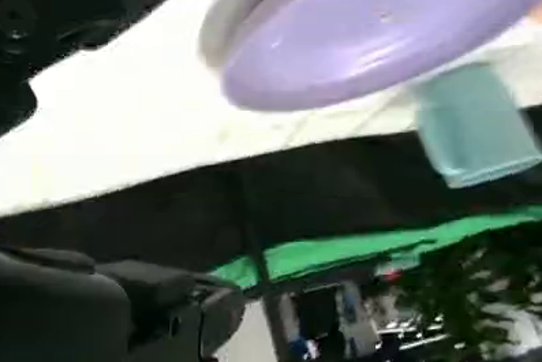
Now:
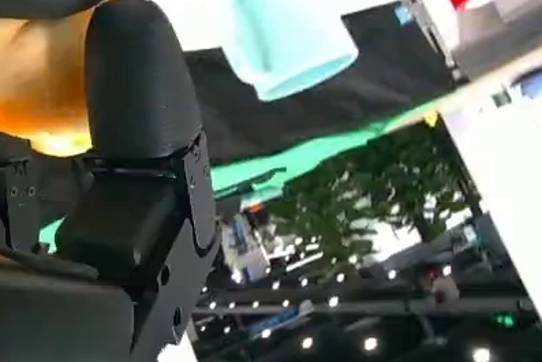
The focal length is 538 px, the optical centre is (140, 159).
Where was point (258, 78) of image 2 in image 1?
[452, 172]
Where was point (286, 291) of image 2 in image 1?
out of view
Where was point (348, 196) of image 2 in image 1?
[483, 276]
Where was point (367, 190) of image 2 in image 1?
[506, 272]
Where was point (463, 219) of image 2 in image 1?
out of view
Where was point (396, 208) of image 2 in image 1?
[540, 297]
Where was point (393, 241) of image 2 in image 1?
[534, 333]
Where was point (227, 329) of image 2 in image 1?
out of view
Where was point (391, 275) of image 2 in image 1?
out of view
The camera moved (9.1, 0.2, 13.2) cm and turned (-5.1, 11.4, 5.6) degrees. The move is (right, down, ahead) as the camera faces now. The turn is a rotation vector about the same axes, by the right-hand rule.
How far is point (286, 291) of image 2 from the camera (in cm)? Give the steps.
Same point in image 1: out of view, so can't triangulate
Depth ≈ 566.4 cm
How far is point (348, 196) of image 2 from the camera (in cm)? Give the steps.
Same point in image 1: (483, 276)
Lens distortion: small
Without the rotation = (483, 276) rotated by (5.1, -11.4, -5.6) degrees = (351, 192)
Shift in y = 192 - 196 = -4 px, too small to triangulate
Depth ≈ 442.1 cm
